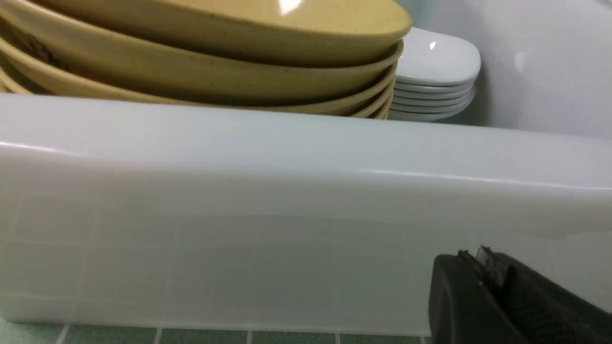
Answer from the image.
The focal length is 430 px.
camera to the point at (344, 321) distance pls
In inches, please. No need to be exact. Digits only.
8
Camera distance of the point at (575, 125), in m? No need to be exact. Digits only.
0.29
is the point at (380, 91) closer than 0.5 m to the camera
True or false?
true
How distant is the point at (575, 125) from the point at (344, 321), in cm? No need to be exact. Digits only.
20
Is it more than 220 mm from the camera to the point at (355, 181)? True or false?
false
